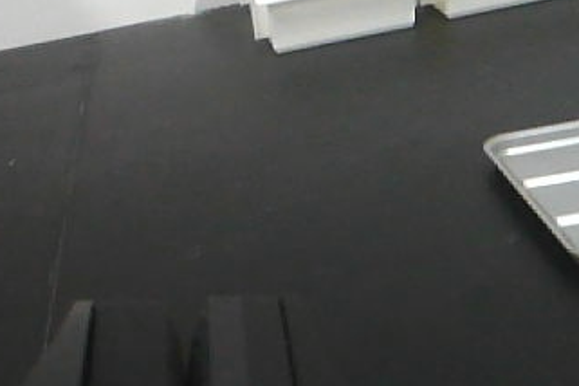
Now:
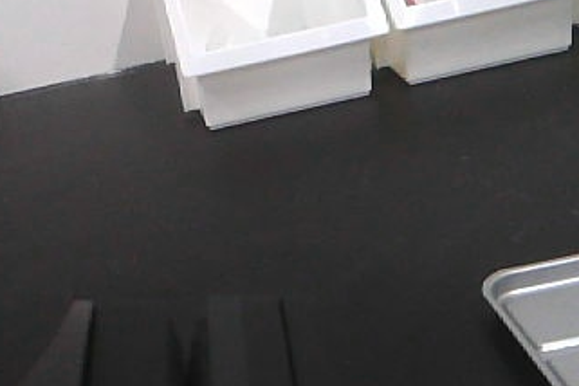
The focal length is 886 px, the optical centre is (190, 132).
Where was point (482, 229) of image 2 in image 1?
[494, 116]
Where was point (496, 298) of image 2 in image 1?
[495, 153]
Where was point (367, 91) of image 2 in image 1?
[410, 23]
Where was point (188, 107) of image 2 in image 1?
[259, 35]
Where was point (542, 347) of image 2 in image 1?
[525, 182]
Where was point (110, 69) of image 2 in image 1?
[192, 10]
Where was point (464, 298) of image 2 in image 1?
[473, 157]
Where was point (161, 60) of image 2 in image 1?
[236, 3]
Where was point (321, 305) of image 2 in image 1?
[363, 164]
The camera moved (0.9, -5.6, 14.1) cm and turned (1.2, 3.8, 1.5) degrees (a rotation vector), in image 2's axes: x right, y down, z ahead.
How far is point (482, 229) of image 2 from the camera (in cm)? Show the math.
In image 1: (494, 116)
Lens distortion: small
With the camera's turn undone = (494, 116) rotated by (-1.2, -3.8, -1.5) degrees = (429, 128)
Parallax in y = 128 - 229 = -101 px
Pixels from centre = 128 - 132 = -4 px
Depth = (focal length * move down - pixels from centre * move ahead) / parallax = (886 * (-5.6) - (-4) * 14.1) / (-101) = (-4961.6 - (-56.4)) / (-101) = -4905.2 / (-101) = 48.6 cm
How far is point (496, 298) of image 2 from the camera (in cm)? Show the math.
In image 1: (495, 153)
Lens distortion: small
With the camera's turn undone = (495, 153) rotated by (-1.2, -3.8, -1.5) degrees = (431, 164)
Parallax in y = 164 - 298 = -134 px
Pixels from centre = 164 - 132 = 32 px
Depth = (focal length * move down - pixels from centre * move ahead) / parallax = (886 * (-5.6) - 32 * 14.1) / (-134) = (-4961.6 - 451.2) / (-134) = -5412.8 / (-134) = 40.4 cm
